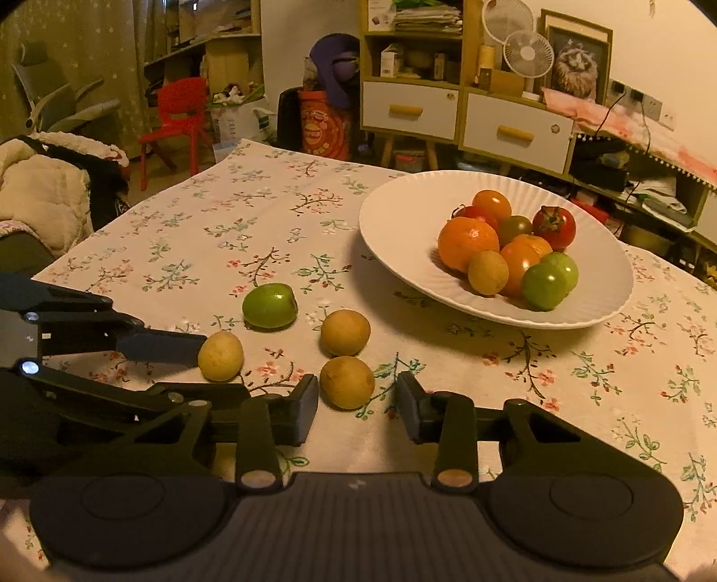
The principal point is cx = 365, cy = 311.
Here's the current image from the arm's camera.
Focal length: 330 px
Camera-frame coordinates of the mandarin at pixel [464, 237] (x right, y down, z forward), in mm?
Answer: (70, -43, 203)
